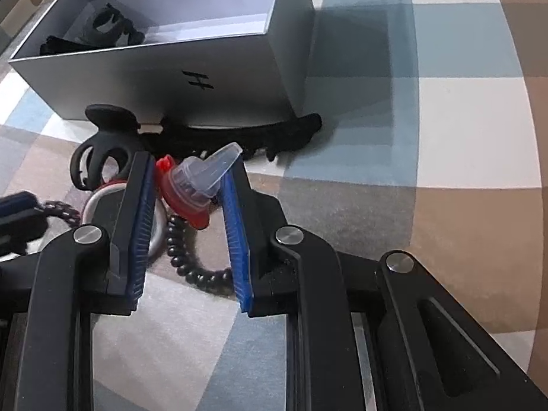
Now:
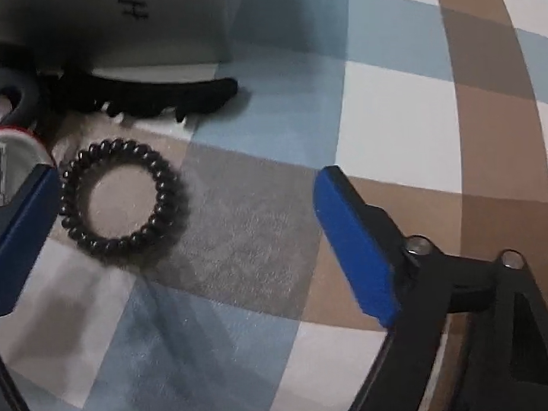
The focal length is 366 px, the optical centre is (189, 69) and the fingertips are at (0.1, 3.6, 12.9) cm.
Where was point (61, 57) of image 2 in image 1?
[159, 115]
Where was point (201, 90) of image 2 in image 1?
[288, 128]
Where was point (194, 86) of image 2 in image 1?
[281, 126]
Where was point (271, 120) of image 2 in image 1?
[355, 146]
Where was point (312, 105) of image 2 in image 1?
[391, 127]
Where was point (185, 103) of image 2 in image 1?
[275, 143]
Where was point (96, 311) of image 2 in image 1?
[203, 338]
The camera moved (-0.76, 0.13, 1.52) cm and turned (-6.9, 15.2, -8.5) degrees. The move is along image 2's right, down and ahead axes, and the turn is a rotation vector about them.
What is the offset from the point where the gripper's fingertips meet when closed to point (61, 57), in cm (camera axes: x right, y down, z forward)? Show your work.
Same point in image 1: (159, 115)
Lens distortion: too large to triangulate
Estimated depth ≈ 18.4 cm
Right of the camera ≈ -6.8 cm
Down from the camera ≈ -0.6 cm
From the fingertips = (right, down, depth) - fingertips = (-6.8, -0.6, 18.4) - (0.1, 3.6, 12.9) = (-6.9, -4.2, 5.5) cm
Between the fingers? no
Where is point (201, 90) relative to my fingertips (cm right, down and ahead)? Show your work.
Same point in image 1: (288, 128)
Lens distortion: too large to triangulate
Estimated depth ≈ 16.2 cm
Right of the camera = (x - centre x) × depth / focal length = (201 - 189) × 16.2 / 366 = 0.5 cm
Down from the camera = (y - centre y) × depth / focal length = (90 - 69) × 16.2 / 366 = 0.9 cm
From the fingertips = (right, down, depth) - fingertips = (0.5, 0.9, 16.2) - (0.1, 3.6, 12.9) = (0.4, -2.7, 3.3) cm
Between the fingers? no
